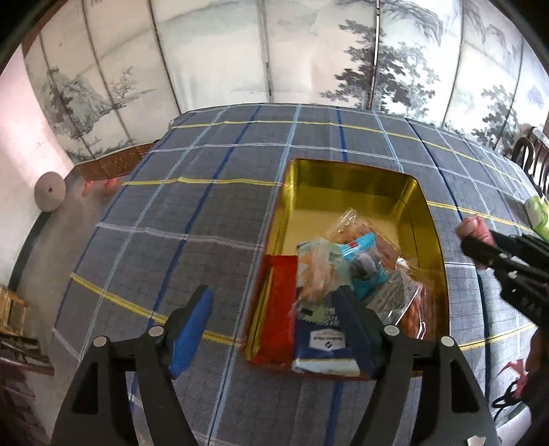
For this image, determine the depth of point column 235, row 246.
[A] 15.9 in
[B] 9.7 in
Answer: B
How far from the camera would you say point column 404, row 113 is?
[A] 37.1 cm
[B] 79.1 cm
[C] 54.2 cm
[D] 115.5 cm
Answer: B
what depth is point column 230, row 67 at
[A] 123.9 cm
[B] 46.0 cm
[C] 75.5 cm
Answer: C
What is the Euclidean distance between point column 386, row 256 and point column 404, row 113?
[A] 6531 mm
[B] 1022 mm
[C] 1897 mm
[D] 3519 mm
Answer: B
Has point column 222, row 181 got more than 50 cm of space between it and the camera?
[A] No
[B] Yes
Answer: A
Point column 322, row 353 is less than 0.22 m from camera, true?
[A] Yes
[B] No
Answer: A
